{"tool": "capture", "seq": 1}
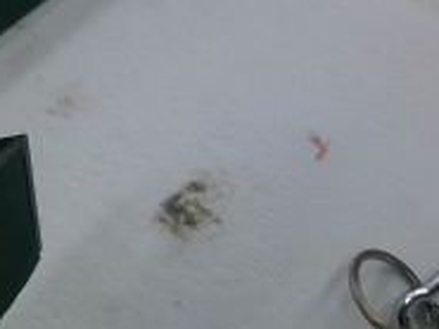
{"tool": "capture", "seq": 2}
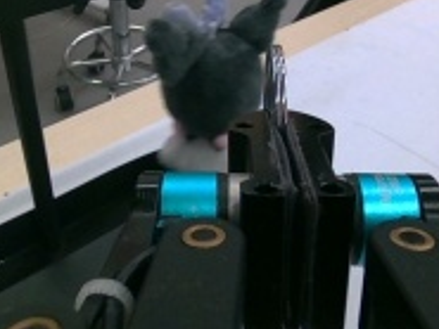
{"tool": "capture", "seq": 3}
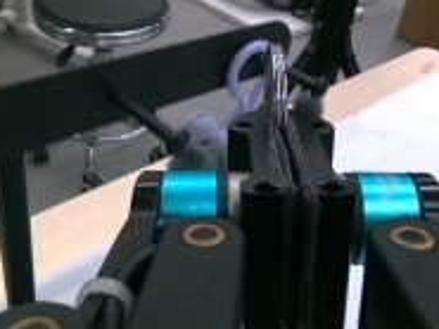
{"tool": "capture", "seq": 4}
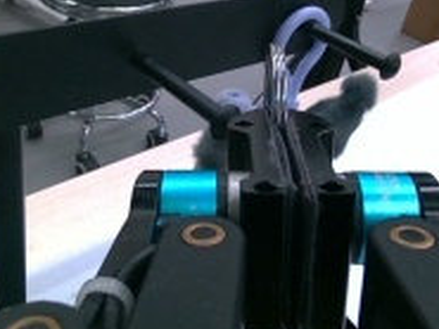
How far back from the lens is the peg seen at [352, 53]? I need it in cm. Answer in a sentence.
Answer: The peg seen at [352, 53] sits 16.2 cm from the camera.
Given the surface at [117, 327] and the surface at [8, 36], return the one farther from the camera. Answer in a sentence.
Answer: Seen from the camera, of the surface at [117, 327] and the surface at [8, 36] the further one is the surface at [8, 36].
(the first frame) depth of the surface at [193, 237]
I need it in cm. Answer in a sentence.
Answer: Seen from the camera, the surface at [193, 237] lies at a depth of 18.7 cm.
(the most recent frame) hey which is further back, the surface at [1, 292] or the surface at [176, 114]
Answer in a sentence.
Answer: Of the surface at [1, 292] and the surface at [176, 114], the more distant from the viewpoint is the surface at [176, 114].
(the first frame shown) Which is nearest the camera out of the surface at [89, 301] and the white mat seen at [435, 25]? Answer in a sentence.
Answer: When the surface at [89, 301] and the white mat seen at [435, 25] are compared by distance to the camera, the closer is the surface at [89, 301].
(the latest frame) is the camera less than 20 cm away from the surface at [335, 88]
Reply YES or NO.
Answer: NO
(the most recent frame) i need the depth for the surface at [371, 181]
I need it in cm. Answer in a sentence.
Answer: The camera depth at the surface at [371, 181] is 8.7 cm.
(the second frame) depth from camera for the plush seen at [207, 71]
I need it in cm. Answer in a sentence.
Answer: From the lens, the plush seen at [207, 71] is about 27.5 cm away.
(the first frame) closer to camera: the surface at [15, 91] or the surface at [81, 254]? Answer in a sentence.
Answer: Of the surface at [15, 91] and the surface at [81, 254], the lower depth value goes to the surface at [81, 254].
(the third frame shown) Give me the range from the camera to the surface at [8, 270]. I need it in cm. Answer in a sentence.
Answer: The camera sees the surface at [8, 270] at a depth of 20.9 cm.
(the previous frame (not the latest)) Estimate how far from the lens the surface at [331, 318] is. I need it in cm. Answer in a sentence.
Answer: Along the camera's viewing axis, the surface at [331, 318] is 8.4 cm out.
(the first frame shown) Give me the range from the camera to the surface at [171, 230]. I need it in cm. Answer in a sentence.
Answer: Seen from the camera, the surface at [171, 230] lies at a depth of 18.9 cm.
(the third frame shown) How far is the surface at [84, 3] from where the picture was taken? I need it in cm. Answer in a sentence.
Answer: Seen from the camera, the surface at [84, 3] lies at a depth of 115.9 cm.
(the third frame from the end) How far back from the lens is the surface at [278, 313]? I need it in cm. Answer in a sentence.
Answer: In camera coordinates, the surface at [278, 313] has a depth of 8.4 cm.
